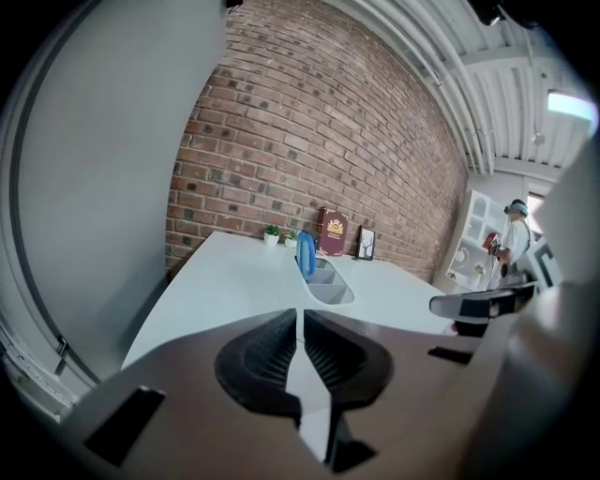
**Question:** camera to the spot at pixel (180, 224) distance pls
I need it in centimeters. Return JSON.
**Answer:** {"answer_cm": 50.7}

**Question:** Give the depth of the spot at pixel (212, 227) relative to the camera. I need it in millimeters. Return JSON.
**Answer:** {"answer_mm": 562}

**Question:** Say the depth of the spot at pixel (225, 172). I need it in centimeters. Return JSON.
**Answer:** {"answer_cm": 51.5}

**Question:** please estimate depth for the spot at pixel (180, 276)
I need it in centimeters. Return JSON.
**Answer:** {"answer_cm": 24.2}

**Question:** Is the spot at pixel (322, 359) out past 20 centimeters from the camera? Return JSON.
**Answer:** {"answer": false}

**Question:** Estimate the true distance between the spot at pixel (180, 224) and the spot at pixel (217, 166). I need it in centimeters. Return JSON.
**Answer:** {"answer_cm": 29.8}

